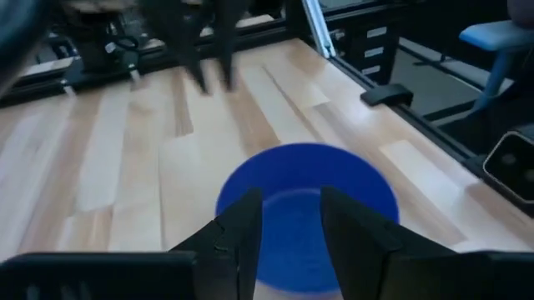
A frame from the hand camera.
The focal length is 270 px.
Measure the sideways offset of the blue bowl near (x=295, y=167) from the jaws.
0.013 m to the right

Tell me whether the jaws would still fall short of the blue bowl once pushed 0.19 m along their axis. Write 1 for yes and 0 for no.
0

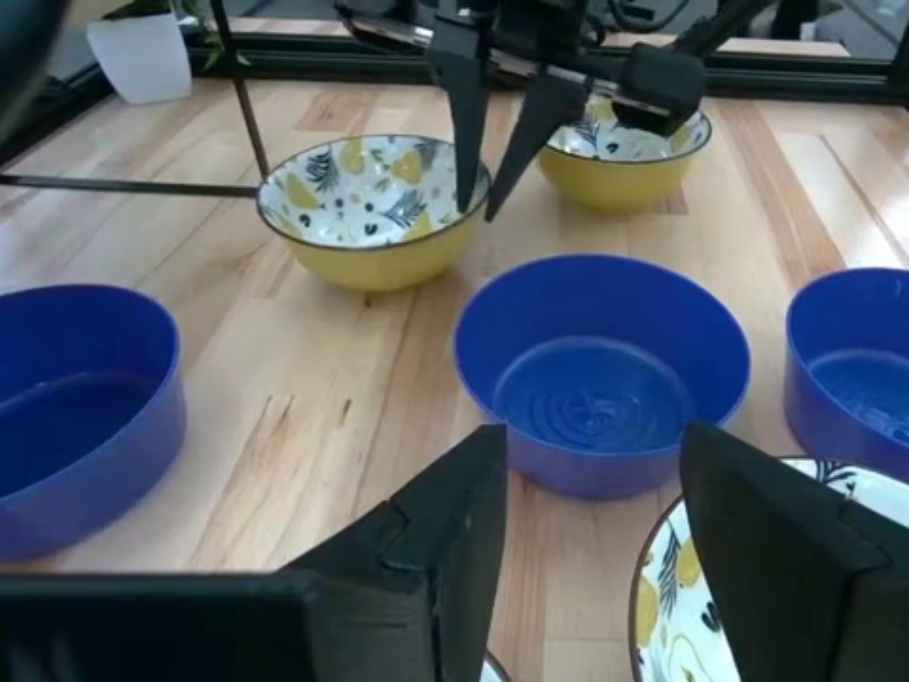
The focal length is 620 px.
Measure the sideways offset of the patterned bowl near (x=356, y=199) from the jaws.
0.122 m to the left

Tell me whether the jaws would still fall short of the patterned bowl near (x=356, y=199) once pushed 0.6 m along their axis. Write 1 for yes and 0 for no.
0

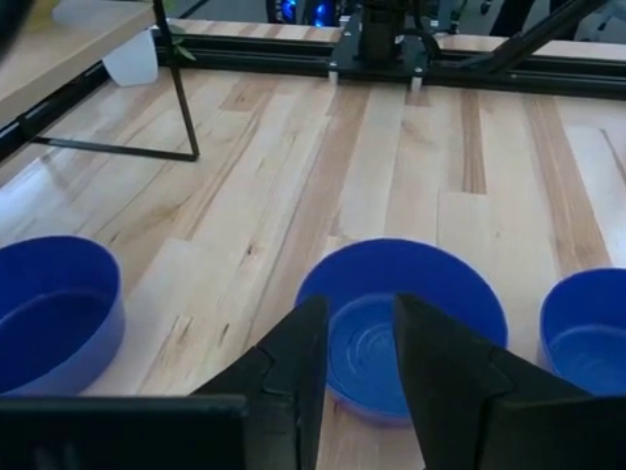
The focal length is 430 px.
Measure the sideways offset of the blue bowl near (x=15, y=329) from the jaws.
0.226 m to the left

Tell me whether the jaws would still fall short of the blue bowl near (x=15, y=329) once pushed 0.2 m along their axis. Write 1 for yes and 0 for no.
0

